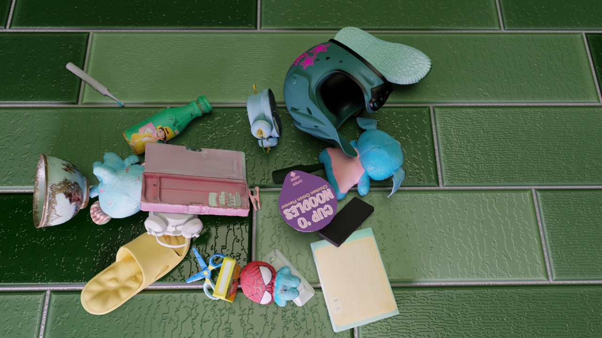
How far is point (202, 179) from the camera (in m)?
0.947
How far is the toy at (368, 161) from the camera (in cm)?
101.0
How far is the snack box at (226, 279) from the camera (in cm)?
88.1
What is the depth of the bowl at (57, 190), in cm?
95.0
